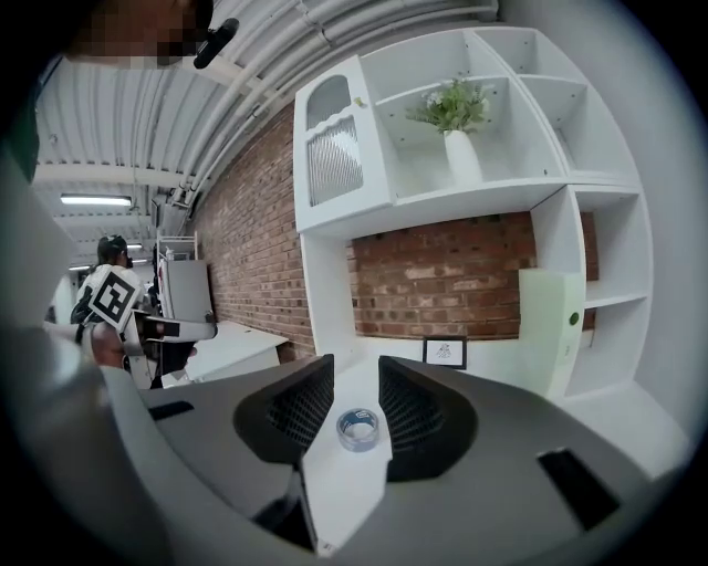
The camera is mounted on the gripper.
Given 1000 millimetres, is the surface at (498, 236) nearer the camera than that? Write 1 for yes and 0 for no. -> 1
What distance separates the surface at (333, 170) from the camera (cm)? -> Its depth is about 42.6 centimetres.
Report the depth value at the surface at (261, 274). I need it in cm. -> 120.4 centimetres.
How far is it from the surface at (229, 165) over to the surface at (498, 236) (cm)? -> The distance is about 262.7 centimetres.
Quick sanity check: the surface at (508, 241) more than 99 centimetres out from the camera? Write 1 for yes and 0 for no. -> 0
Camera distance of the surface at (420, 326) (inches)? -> Close to 26.1 inches.
